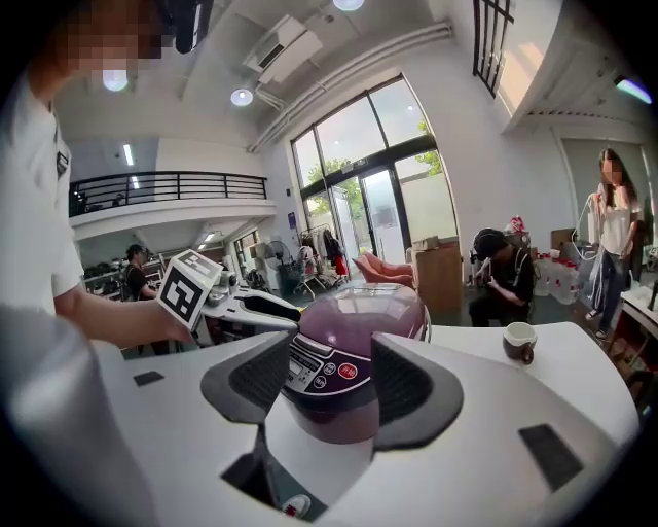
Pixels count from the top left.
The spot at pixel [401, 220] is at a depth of 2.85 m.
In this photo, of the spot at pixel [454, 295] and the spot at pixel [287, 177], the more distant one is the spot at pixel [287, 177].
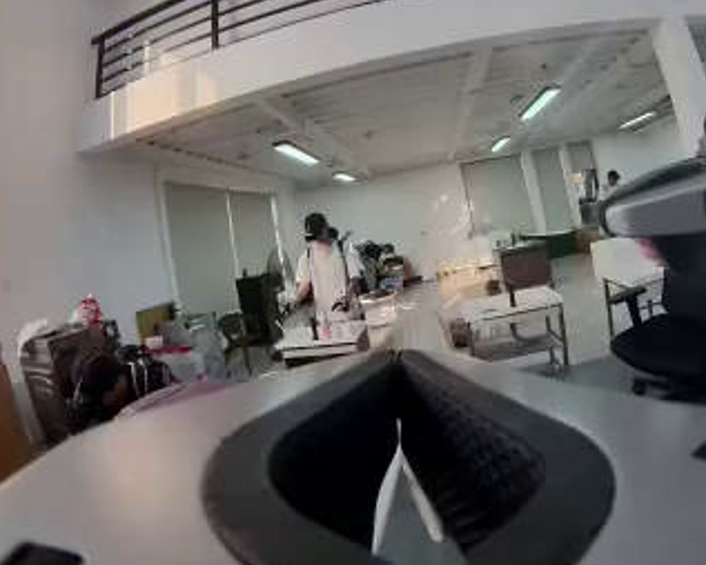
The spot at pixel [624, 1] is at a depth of 1.37 m.
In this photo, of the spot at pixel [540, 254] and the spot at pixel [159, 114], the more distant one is the spot at pixel [540, 254].
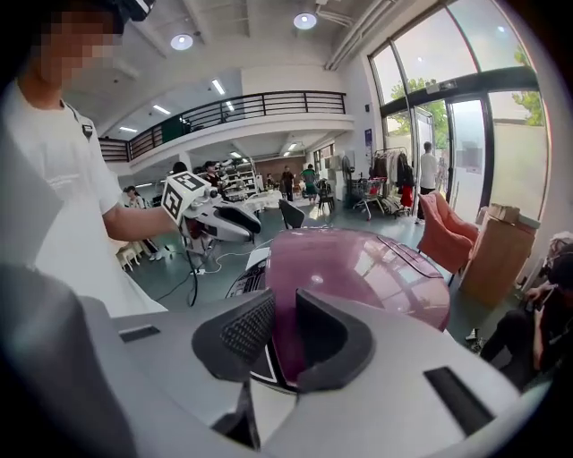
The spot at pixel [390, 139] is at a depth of 2.55 m.
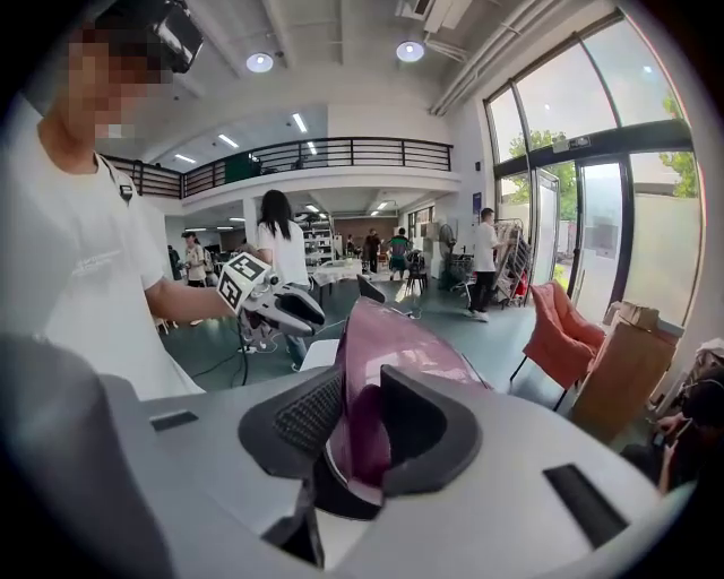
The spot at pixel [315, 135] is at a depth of 3.64 m.
